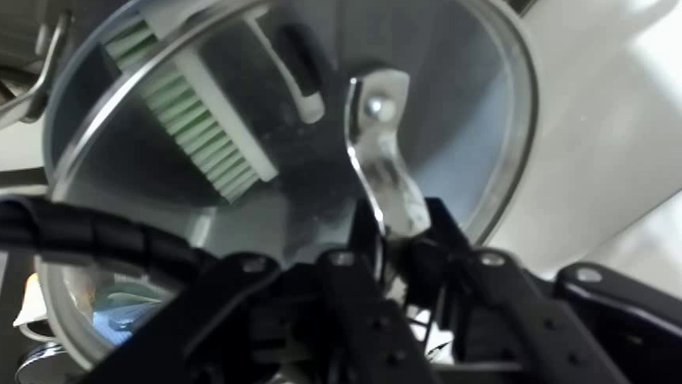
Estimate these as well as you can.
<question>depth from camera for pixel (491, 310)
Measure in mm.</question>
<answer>Pixel (491, 310) sits about 109 millimeters away.</answer>
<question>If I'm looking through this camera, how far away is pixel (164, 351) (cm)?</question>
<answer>Around 9.6 centimeters.</answer>
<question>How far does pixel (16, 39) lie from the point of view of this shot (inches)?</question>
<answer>Around 11.5 inches.</answer>
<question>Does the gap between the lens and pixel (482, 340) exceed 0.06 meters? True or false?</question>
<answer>True.</answer>
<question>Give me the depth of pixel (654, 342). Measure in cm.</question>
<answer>Close to 11.6 centimeters.</answer>
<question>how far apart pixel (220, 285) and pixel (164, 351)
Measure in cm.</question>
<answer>I get 2.2 centimeters.</answer>
